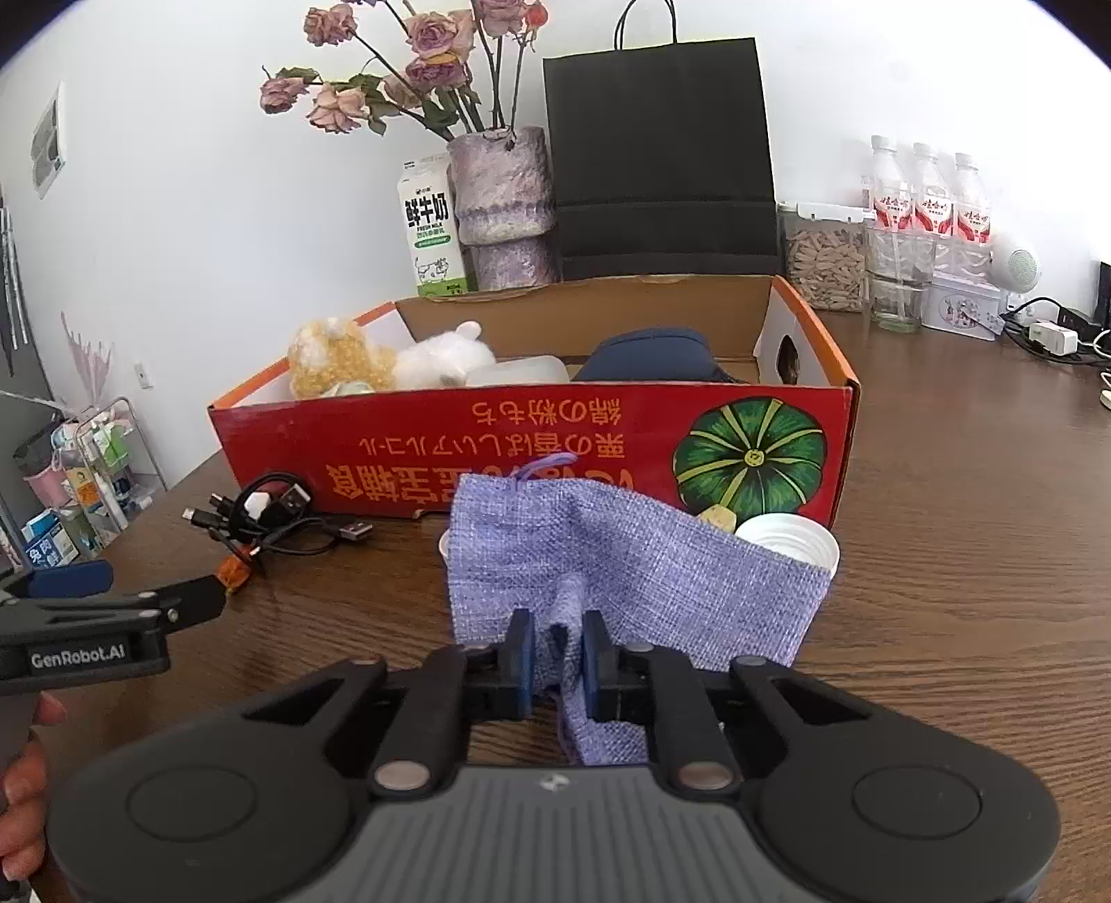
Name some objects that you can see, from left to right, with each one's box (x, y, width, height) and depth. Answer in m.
- black cable: [183, 472, 158, 98], 0.244 m
- red cardboard box: [210, 276, 650, 249], 0.177 m
- plush toy: [288, 317, 109, 82], 0.267 m
- plush toy: [393, 321, 103, 69], 0.311 m
- milk carton: [399, 154, 70, 143], 0.591 m
- flower vase: [449, 127, 109, 163], 0.532 m
- black paper bag: [544, 38, 237, 241], 0.478 m
- white round lid: [735, 513, 105, 63], 0.184 m
- clear plastic food container: [779, 203, 96, 108], 0.471 m
- clear plastic bottle: [870, 135, 43, 97], 0.444 m
- clear plastic bottle: [912, 143, 41, 93], 0.425 m

